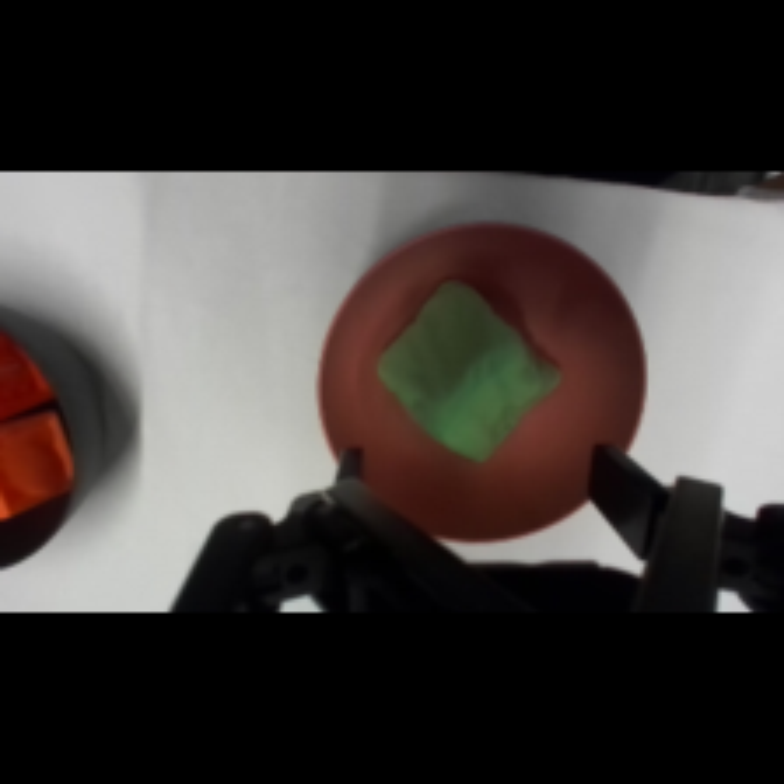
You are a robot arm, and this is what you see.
Is the green triangle's width under 40 mm? Format: JSON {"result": false}
Between the pink bowl at column 596, row 334 and the black bowl at column 78, row 428, what's the distance, in millimeters? Format: JSON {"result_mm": 305}
Compute the depth of the pink bowl at column 596, row 334 in camera coordinates. (Unit: millimeters) Format: JSON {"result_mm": 243}
